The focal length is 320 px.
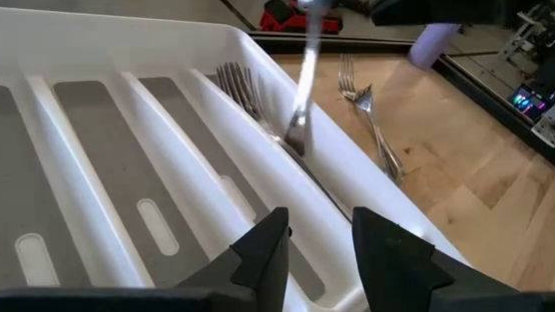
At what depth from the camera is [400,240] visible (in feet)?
0.25

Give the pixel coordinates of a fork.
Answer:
(304, 73)

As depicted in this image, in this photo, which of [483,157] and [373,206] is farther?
[483,157]

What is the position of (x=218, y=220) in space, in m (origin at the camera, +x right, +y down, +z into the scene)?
(-0.039, 0.043, 0.213)

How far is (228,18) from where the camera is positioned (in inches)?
104.28

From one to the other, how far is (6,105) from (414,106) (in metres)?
0.50

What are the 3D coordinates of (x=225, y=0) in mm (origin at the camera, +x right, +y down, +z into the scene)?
(-456, -1364, 2887)

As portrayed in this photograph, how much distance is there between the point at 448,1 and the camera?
197 mm

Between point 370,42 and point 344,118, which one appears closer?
point 344,118

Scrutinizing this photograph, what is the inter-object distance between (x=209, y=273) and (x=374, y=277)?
4.4 centimetres

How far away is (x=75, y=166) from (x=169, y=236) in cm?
7.1

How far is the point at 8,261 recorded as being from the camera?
6.43 inches

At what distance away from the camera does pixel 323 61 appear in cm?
49.7

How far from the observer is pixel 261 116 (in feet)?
1.01

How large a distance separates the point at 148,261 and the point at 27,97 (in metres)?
0.15

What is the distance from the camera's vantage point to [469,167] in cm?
44.0

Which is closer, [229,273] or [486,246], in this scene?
[229,273]

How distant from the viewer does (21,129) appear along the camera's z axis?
21.7 cm
